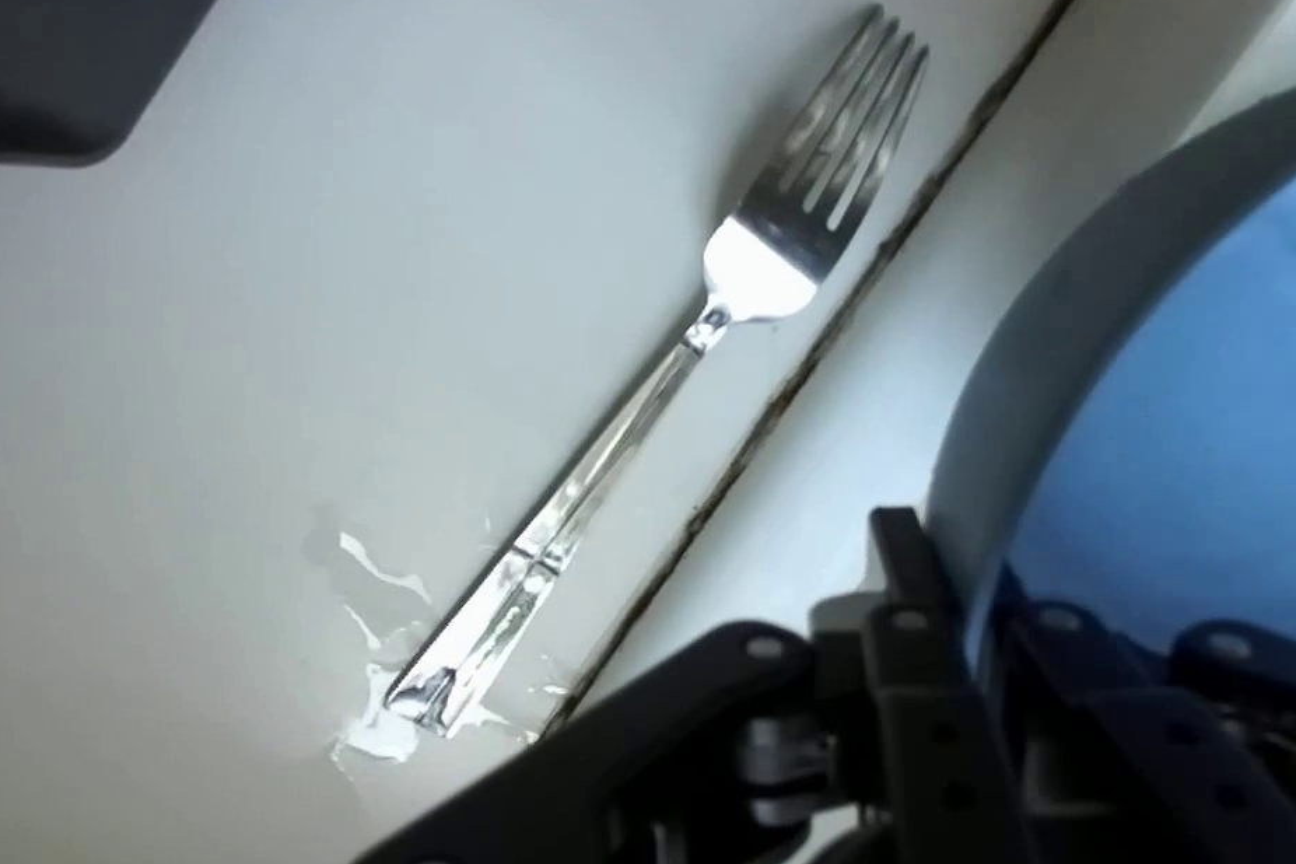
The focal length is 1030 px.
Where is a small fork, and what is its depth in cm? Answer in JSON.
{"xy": [776, 245], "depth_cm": 22.6}
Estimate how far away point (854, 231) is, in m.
0.23
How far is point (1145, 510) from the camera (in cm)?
18.0
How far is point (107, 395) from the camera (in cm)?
21.8
